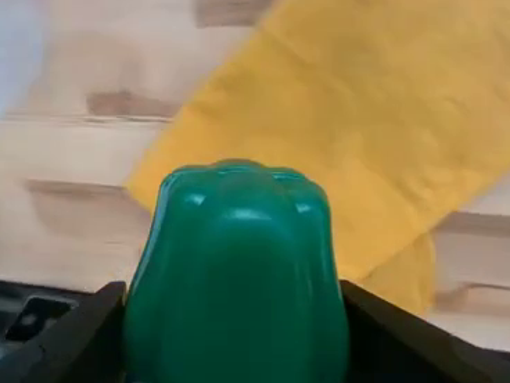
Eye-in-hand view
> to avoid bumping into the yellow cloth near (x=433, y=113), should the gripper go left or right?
left
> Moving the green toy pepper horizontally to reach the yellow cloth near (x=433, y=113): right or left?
right
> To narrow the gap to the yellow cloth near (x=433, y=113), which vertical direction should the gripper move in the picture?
up
